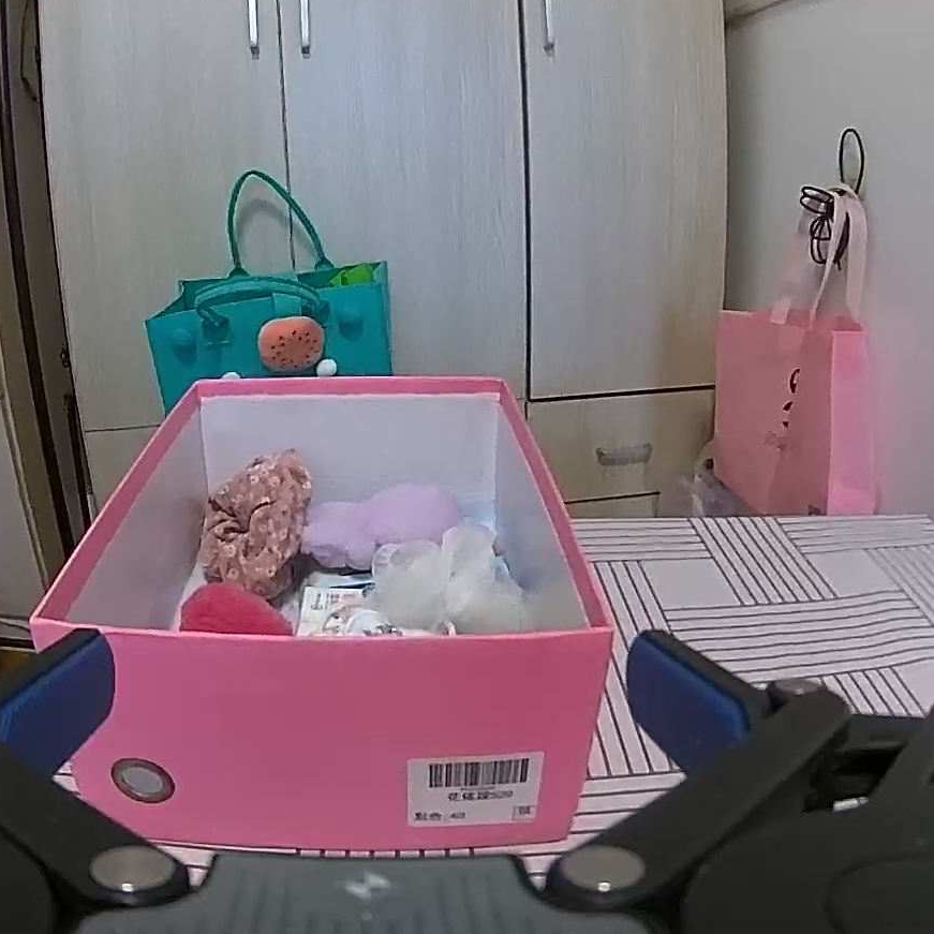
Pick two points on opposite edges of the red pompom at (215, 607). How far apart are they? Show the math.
Physical span ≈ 4.7 cm
Edge pixels: (183, 607), (274, 609)
Apparent span = √((274 - 183)² + (609 - 607)²) = 91 px
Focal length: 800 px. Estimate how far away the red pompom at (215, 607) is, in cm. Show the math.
Depth = focal length × physical span / apparent span = 800 × 4.7 / 91 = 41.3 cm
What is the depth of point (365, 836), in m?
0.291
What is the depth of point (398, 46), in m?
1.043
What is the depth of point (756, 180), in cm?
111.0
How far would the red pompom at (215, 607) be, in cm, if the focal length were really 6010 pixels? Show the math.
Depth = focal length × physical span / apparent span = 6010 × 4.7 / 91 = 310.4 cm
